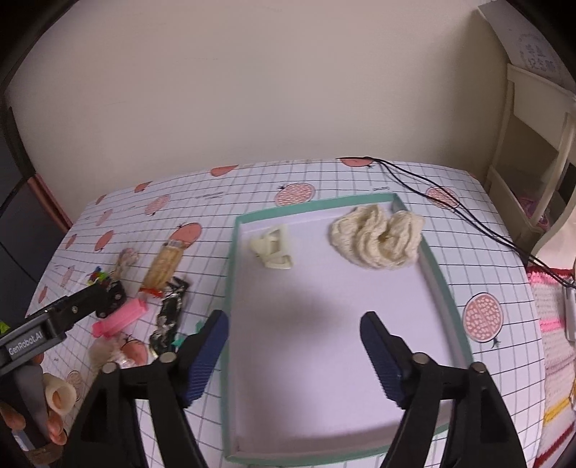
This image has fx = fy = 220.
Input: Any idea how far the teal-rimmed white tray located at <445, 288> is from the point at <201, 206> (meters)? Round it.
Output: 0.41m
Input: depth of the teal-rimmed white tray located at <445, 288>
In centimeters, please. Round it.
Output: 19cm
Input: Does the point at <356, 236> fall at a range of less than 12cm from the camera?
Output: no
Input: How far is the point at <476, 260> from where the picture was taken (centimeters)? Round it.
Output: 23cm
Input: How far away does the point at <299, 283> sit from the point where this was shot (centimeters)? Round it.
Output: 25cm
